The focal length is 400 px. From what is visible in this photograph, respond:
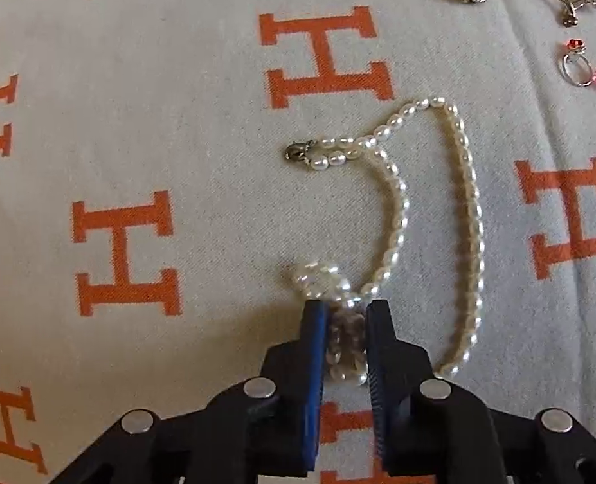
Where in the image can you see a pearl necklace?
(402, 202)

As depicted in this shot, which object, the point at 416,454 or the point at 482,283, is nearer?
the point at 416,454

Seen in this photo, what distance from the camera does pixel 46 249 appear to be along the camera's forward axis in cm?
14.1

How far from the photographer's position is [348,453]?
5.00 inches

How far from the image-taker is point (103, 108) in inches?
5.66

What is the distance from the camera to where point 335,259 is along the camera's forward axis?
132 millimetres

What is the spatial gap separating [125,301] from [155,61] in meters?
0.096

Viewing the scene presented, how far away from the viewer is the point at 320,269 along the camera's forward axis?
0.132 m

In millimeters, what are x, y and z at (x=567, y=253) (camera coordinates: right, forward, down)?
(101, 125, 6)

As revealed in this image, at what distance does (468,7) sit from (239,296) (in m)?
0.149

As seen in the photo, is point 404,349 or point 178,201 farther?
point 178,201

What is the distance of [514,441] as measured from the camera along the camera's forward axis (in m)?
0.065

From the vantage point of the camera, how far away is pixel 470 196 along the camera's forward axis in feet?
0.426

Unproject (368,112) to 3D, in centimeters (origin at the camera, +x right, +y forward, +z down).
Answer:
(2.5, 13.5, -4.6)

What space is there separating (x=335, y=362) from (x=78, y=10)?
0.650 ft

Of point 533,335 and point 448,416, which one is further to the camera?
point 533,335

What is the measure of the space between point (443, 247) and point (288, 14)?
10.9 centimetres

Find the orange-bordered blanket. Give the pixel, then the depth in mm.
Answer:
(187, 47), 143 mm

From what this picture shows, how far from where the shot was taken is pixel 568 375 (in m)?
0.121
